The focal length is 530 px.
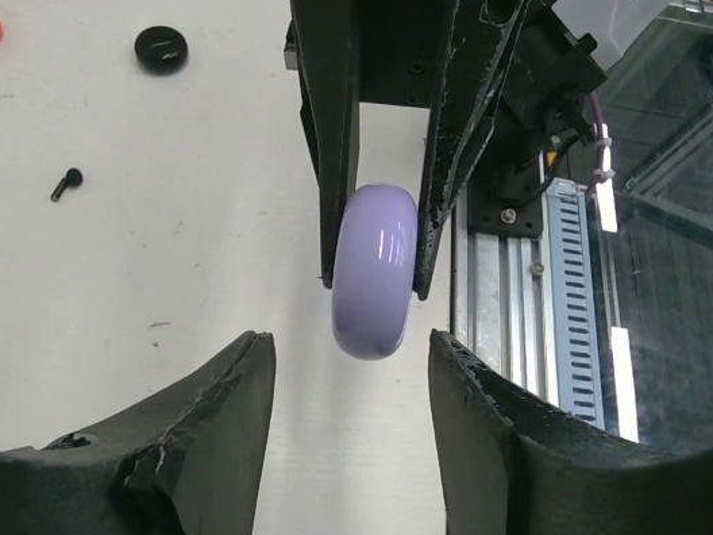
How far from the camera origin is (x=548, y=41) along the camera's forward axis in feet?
1.295

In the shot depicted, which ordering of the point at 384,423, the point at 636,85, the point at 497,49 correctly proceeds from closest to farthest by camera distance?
the point at 497,49, the point at 384,423, the point at 636,85

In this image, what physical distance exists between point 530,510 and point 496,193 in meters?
0.451

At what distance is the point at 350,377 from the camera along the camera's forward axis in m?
0.414

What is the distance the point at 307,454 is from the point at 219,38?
1.340ft

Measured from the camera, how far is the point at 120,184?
0.453m

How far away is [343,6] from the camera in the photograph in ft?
0.443

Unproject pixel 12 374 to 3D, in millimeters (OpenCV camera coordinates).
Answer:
(-253, 79, 380)

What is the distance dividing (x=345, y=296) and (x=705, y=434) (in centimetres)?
44.4

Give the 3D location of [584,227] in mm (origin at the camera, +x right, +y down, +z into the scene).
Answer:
(215, -38, 504)

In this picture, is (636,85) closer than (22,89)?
No

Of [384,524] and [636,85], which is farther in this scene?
[636,85]

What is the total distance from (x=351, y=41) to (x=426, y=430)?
329 millimetres

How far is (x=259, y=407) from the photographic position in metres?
0.127

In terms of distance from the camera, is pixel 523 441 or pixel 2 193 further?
pixel 2 193

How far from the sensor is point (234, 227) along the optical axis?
45.2 cm

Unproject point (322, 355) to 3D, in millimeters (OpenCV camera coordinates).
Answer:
(-27, 70, 418)

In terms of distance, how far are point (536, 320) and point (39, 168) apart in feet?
1.467

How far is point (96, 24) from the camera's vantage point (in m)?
0.518

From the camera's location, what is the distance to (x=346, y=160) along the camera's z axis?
14.7cm

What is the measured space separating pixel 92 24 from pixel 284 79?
196 mm

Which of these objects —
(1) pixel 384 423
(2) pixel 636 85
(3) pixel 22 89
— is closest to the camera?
(1) pixel 384 423

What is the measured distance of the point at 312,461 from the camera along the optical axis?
0.385m
